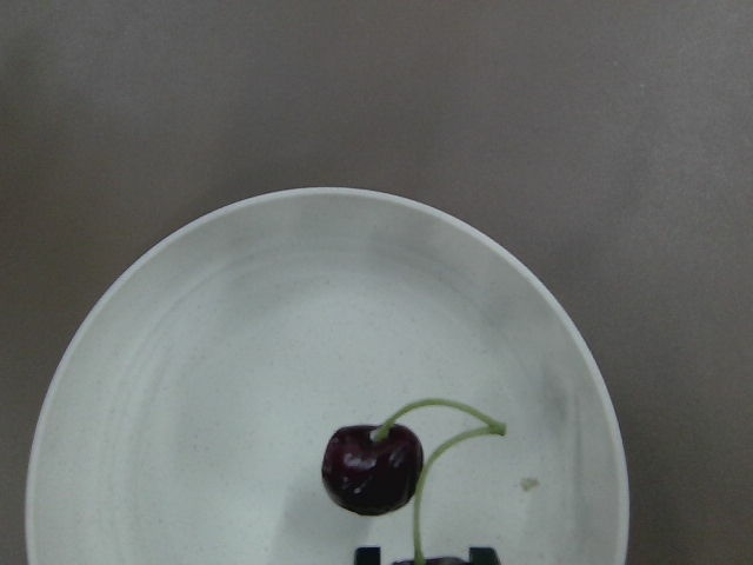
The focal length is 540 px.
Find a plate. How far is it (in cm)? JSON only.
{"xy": [299, 312], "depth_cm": 20.9}
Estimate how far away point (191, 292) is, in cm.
20.3
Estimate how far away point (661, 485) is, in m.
0.181
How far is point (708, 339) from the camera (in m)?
0.190
